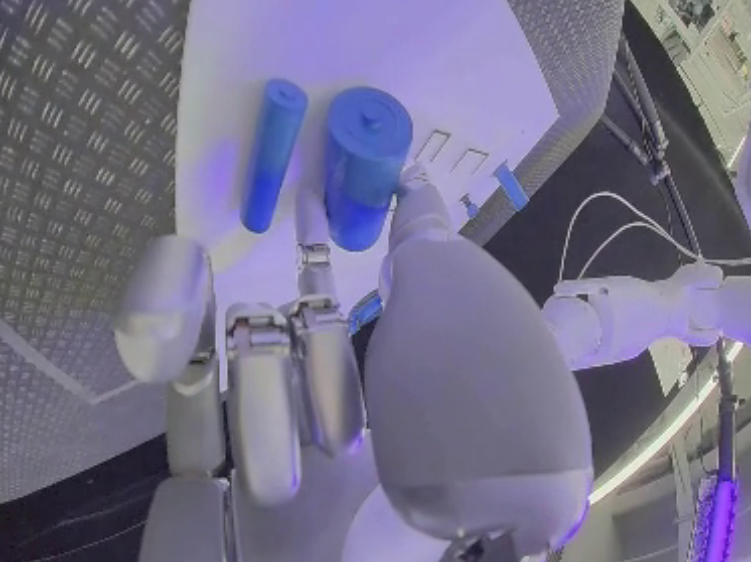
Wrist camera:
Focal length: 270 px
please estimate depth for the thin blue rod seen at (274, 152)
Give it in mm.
It's about 85mm away.
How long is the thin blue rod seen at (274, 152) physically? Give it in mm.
Around 53mm long.
